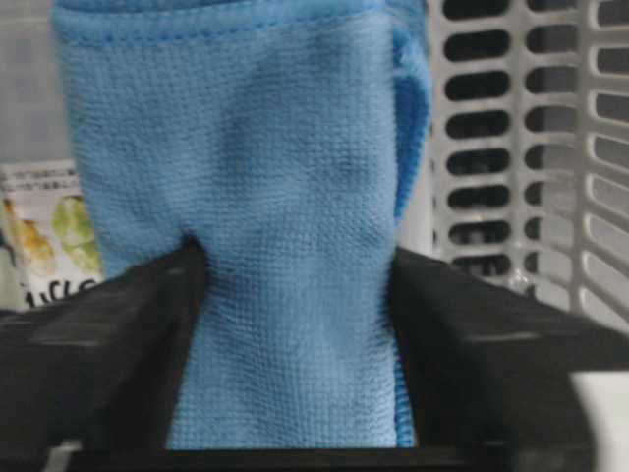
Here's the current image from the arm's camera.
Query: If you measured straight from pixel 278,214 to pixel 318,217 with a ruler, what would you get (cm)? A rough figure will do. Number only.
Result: 1
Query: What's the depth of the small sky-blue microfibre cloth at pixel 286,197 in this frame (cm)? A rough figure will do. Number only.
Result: 13
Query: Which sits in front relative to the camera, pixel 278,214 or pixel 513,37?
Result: pixel 278,214
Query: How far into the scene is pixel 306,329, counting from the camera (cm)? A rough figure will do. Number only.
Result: 14
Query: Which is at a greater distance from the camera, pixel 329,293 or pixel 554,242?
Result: pixel 554,242
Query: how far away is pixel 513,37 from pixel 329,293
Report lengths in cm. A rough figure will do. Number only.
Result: 11
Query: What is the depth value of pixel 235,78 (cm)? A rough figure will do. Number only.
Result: 13
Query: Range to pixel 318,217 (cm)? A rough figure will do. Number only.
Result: 13
